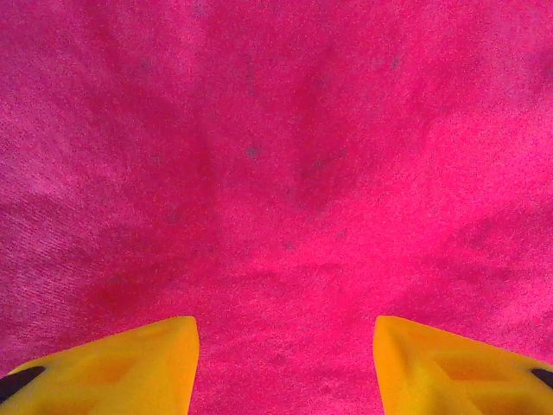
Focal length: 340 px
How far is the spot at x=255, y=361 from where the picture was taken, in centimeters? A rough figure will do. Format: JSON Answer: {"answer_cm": 14}
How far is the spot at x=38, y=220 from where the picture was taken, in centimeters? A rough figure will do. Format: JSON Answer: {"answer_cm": 9}
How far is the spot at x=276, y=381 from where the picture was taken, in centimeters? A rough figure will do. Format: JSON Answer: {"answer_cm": 15}
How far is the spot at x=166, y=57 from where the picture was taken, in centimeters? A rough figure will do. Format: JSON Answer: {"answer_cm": 10}
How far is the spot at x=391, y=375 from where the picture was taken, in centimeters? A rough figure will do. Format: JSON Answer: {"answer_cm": 8}
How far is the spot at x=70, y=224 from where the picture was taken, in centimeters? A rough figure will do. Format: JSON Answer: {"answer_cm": 10}
